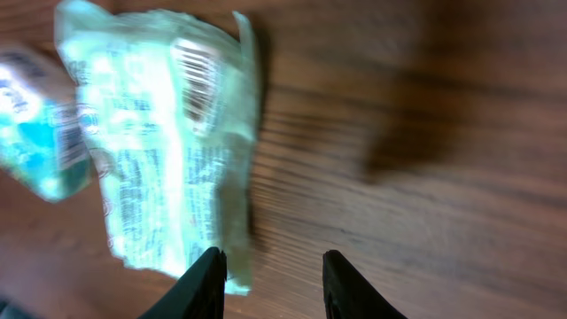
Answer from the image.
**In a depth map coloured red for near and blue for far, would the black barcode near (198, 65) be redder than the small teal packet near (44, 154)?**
yes

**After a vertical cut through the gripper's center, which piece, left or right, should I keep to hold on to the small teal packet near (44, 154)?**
left

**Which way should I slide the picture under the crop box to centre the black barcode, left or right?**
right

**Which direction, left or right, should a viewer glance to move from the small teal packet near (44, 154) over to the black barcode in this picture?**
right

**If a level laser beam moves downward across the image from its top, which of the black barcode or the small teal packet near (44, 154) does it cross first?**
the black barcode

